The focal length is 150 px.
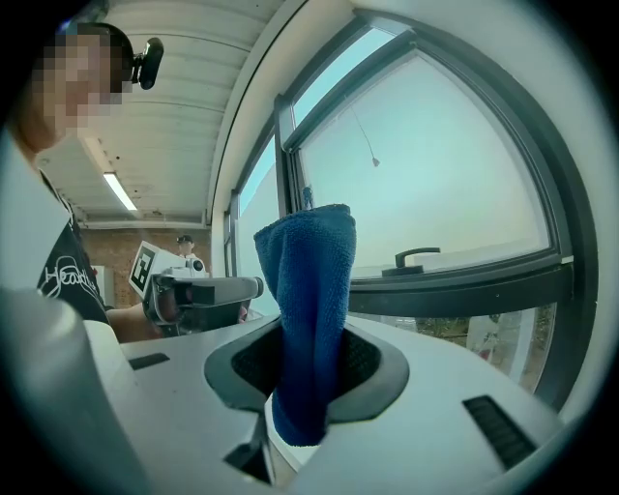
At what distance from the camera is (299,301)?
0.076 metres

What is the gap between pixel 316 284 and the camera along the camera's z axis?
0.076m

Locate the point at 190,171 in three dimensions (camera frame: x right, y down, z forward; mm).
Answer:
(-1948, -1183, 1833)

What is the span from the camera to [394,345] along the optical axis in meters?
0.053

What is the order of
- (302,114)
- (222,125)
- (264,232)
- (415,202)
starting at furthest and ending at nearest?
(222,125)
(302,114)
(415,202)
(264,232)

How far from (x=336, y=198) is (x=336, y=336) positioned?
60.4cm

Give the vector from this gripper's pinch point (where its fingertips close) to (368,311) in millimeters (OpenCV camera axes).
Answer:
(198, 170, 331)

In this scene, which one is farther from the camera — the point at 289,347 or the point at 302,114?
the point at 302,114

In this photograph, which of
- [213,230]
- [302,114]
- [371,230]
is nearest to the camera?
[371,230]

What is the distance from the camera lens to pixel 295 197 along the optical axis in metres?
0.769

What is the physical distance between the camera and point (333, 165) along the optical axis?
616 mm

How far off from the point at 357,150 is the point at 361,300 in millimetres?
568

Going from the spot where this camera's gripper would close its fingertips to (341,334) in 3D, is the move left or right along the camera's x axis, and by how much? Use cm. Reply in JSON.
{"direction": "right", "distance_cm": 2.5}

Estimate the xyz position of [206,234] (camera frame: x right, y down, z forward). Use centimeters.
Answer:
(-279.9, -26.6, 346.9)

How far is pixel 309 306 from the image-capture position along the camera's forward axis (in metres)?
0.075

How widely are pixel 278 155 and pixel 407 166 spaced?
2.564ft

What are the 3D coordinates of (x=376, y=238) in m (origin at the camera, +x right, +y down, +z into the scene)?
(0.227, -0.020, 0.471)

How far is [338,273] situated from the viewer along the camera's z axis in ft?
0.242

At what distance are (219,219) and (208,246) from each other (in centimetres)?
99.9

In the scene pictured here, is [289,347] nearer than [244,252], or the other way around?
[289,347]

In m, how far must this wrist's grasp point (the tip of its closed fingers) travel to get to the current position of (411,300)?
0.376

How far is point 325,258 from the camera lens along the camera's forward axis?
76 millimetres

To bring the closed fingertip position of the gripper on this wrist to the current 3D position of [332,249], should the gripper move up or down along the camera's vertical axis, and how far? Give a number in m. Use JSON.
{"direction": "up", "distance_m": 0.050}

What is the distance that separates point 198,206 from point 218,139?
2003mm

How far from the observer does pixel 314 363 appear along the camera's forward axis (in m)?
0.072

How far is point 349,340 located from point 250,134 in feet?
6.117

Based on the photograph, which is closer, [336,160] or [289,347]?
[289,347]
